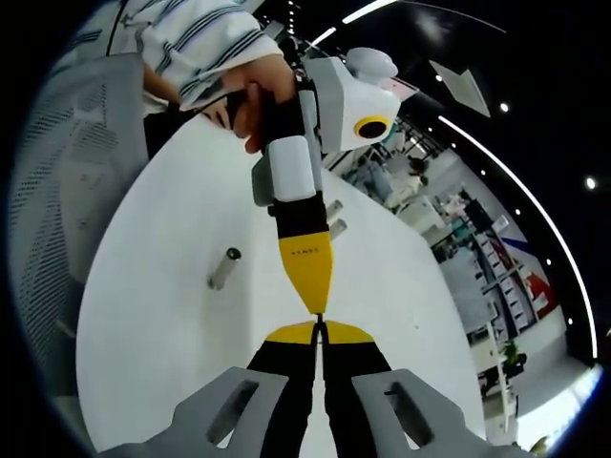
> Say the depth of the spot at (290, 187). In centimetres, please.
9
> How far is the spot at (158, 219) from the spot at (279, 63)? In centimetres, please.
20
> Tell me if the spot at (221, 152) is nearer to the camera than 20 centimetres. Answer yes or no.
No
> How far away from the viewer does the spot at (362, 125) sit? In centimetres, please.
13
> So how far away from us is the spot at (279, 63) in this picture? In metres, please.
0.11
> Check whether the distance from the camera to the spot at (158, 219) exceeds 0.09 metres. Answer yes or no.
Yes
